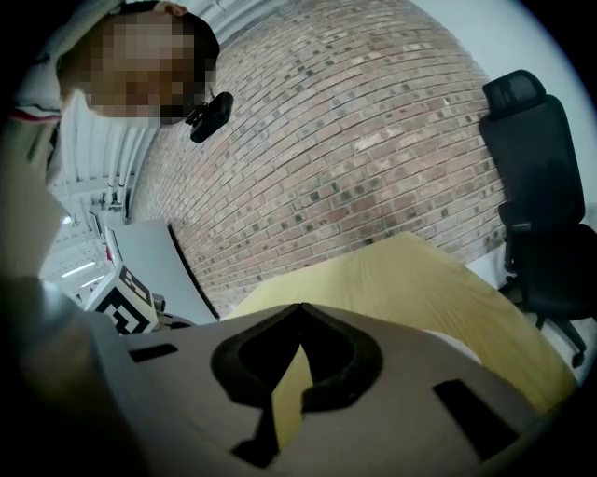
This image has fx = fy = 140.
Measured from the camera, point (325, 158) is 57.4 centimeters away.
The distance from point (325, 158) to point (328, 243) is 39.4 centimeters.
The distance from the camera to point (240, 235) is 83.4 centimeters.
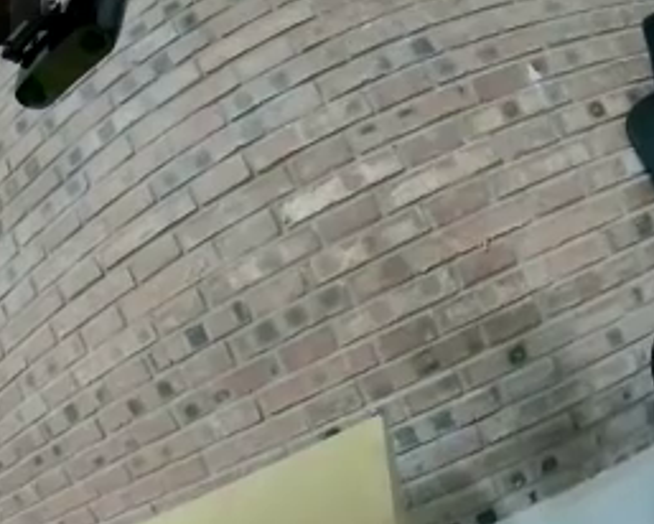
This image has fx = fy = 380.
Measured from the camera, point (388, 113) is 70.7 centimeters away.
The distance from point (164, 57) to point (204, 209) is 34.5 centimeters.
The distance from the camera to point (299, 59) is 73.2 centimeters.
